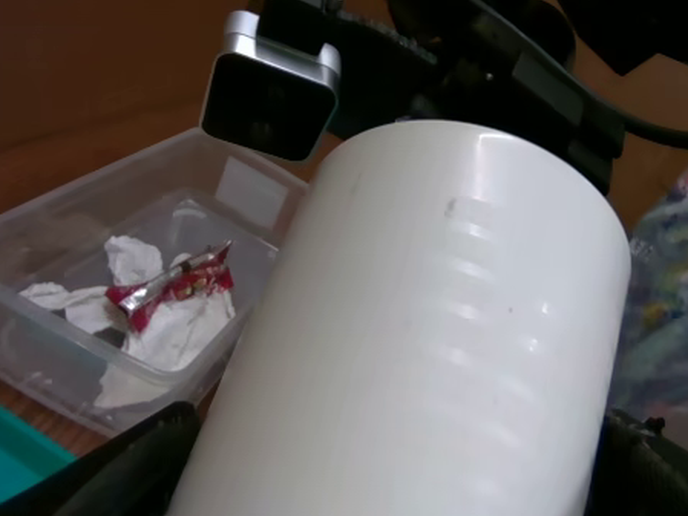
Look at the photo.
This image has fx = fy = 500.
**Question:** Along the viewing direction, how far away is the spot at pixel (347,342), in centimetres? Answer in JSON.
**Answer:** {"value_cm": 7.6}

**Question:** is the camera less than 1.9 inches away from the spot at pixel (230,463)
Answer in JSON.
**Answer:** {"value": false}

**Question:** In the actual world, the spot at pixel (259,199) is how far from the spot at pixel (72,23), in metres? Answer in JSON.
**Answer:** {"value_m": 0.281}

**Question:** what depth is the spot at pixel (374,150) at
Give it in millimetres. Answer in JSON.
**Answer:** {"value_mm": 96}

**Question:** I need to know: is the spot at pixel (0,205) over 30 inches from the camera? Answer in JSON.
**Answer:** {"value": false}

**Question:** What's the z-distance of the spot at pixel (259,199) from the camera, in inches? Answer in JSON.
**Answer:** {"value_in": 24.2}

